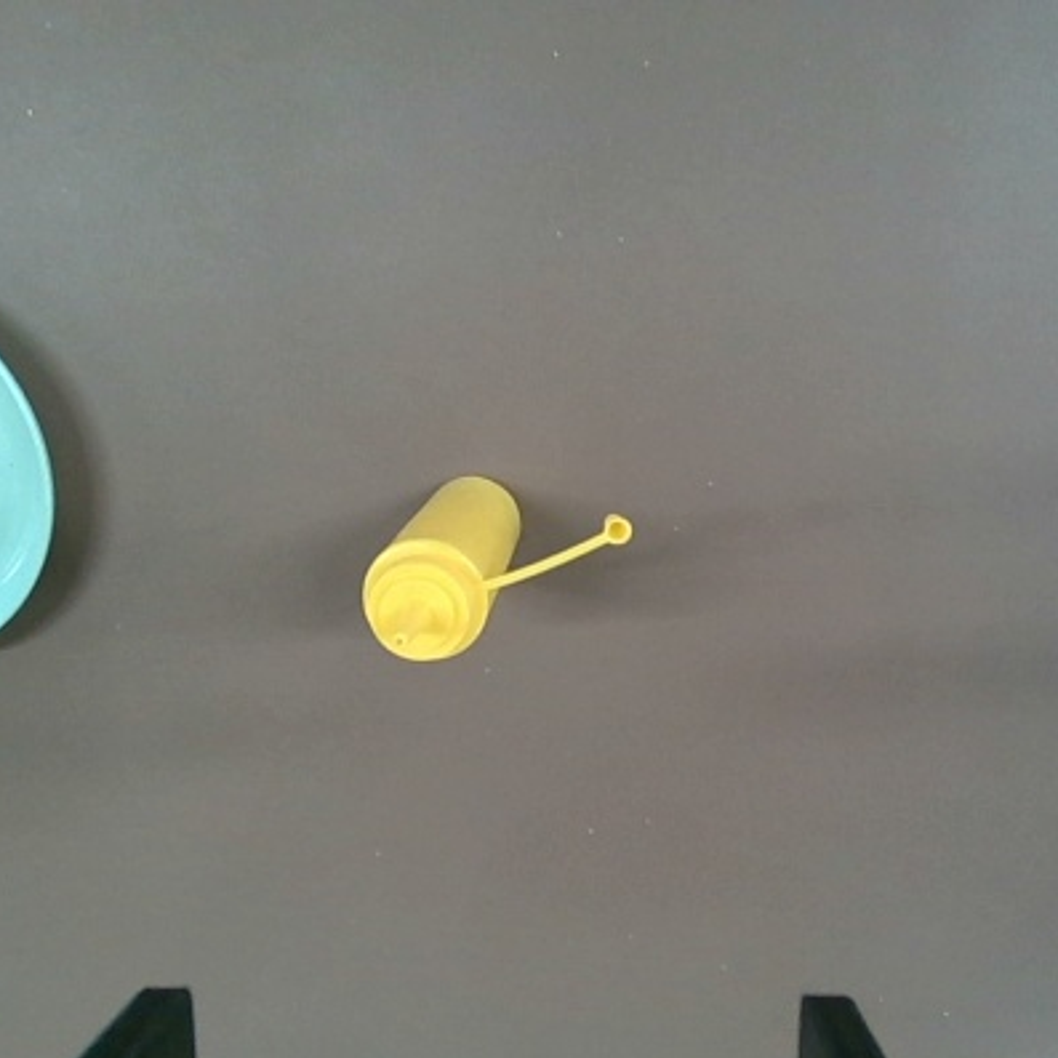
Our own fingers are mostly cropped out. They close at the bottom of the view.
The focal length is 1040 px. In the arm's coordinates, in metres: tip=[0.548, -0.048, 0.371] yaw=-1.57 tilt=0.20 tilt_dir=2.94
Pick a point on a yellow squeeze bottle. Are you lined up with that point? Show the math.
Yellow squeeze bottle: pixel (435, 584)
Going straight down, the gripper lands at: (575, 535)
Error right in the image ≈ -0.047 m
Error up in the image ≈ 0.012 m, after correcting for the viewing angle (in raw pixels, the point is below the landing spot)
Image right, in the arm's axes = (cos(yaw), sin(yaw)) = (cos(-1.57), sin(-1.57)) = (0.001, -1.000)
Image up, in the arm's axes = (-sin(yaw), cos(yaw)) = (1.000, 0.001)
Move = error right × image right + error up × image up = -0.047 × (0.001, -1.000) + 0.012 × (1.000, 0.001) = (0.012, 0.047) m
Goal = tip + move = (0.548, -0.048) + (0.012, 0.047) = (0.560, -0.001) m
Distance to move = √(0.012² + 0.047²) = 0.049 m
Lined up (within 0.02 m)? 0.049 ≥ 0.02, so no
